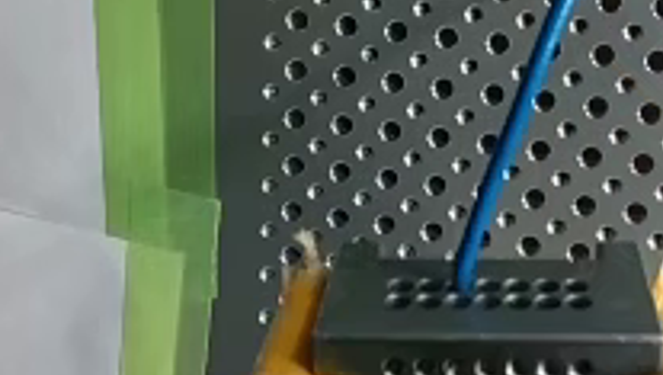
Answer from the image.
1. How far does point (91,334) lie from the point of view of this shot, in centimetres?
46 centimetres or so.
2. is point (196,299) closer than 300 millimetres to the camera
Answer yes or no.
No.
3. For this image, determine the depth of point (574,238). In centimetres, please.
The depth is 37 centimetres.
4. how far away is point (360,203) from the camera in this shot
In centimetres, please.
Looks like 40 centimetres.
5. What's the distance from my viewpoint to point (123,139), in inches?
I'd say 17 inches.
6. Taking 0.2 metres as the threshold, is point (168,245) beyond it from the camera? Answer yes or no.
Yes.
